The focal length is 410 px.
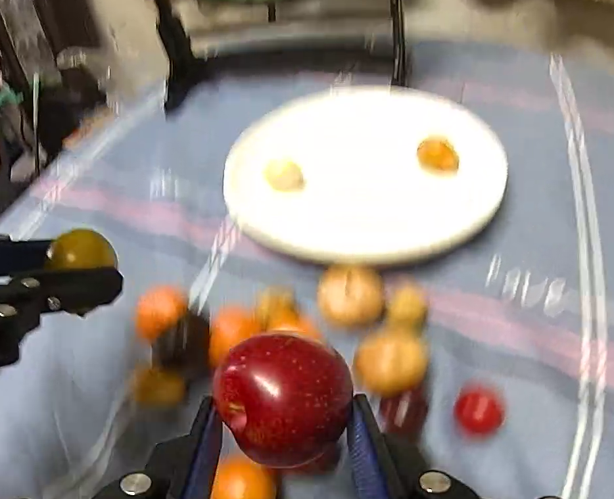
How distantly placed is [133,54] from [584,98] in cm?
133.6

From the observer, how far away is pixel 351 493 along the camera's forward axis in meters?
0.199

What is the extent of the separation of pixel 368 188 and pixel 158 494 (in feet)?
1.090

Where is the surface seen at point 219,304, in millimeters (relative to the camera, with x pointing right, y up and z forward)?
(-68, -43, 310)

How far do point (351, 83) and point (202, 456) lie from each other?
0.545 meters

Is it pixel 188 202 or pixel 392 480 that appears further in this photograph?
pixel 188 202

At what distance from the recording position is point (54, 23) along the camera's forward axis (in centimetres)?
116.8

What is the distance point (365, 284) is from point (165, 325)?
0.141 m

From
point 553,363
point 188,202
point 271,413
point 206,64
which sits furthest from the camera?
point 206,64

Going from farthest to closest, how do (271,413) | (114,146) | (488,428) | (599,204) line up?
1. (114,146)
2. (599,204)
3. (488,428)
4. (271,413)

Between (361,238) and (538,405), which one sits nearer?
(538,405)

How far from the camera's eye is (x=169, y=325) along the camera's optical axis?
247 mm

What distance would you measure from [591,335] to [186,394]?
29.3 cm

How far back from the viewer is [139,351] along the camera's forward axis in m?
0.290

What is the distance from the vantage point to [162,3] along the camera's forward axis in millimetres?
510

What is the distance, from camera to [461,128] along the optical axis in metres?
0.383

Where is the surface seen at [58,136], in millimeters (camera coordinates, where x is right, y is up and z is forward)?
(-1175, 586, 1630)

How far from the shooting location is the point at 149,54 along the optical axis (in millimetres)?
1435

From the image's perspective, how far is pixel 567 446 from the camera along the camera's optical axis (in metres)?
0.188

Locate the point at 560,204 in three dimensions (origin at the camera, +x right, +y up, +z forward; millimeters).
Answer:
(230, 49, 316)

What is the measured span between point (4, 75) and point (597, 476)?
2367mm

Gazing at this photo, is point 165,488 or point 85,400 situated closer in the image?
point 165,488

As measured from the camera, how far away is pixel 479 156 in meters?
0.355
